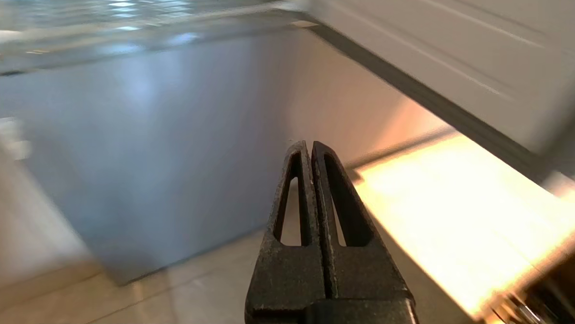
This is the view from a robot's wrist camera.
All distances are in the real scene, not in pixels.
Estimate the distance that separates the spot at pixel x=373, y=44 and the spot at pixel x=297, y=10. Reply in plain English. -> As the crow flies, the spot at pixel x=373, y=44 to the spot at pixel x=297, y=10 is 14.9 cm.
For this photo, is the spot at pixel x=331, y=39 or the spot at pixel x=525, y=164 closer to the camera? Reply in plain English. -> Comparing the spot at pixel x=331, y=39 with the spot at pixel x=525, y=164, the nearer to the camera is the spot at pixel x=525, y=164.
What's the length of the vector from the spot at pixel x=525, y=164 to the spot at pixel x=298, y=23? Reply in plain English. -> A string stretched from the spot at pixel x=525, y=164 to the spot at pixel x=298, y=23 would measure 39.3 cm.
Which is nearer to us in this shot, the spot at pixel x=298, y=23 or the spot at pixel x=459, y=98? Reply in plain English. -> Of the spot at pixel x=298, y=23 and the spot at pixel x=459, y=98, nearest the camera position is the spot at pixel x=459, y=98.
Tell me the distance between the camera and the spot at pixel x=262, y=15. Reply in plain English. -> Measured from the camera, the spot at pixel x=262, y=15 is 53.3 cm away.
